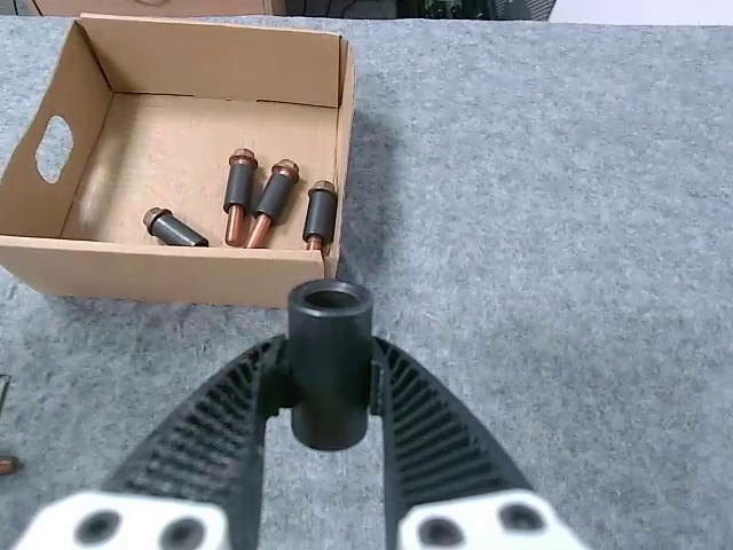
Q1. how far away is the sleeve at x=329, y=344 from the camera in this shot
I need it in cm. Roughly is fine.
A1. 12

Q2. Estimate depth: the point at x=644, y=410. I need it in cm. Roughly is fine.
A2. 30

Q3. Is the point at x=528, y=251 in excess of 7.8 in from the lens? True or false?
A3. True.

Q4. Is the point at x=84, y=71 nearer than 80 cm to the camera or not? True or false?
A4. True.

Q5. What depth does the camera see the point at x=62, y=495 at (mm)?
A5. 284

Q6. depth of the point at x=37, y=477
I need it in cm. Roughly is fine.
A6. 29

